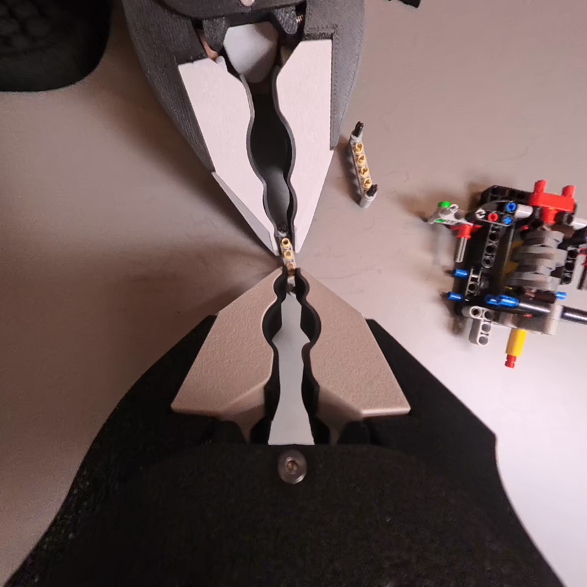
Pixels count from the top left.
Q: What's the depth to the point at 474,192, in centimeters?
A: 17.2 centimeters
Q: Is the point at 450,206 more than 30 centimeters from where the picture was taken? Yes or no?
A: No
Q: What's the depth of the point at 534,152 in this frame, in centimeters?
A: 17.1 centimeters
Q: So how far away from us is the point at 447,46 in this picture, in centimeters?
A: 17.5 centimeters
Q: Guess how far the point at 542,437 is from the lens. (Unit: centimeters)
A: 16.4 centimeters
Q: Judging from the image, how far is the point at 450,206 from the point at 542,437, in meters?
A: 0.166 meters
